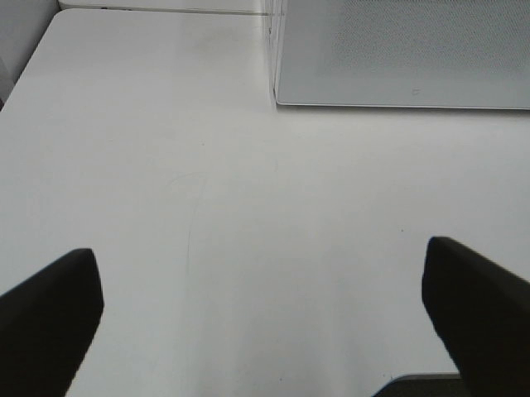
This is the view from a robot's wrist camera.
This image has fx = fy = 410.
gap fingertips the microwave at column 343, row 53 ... 405 millimeters.
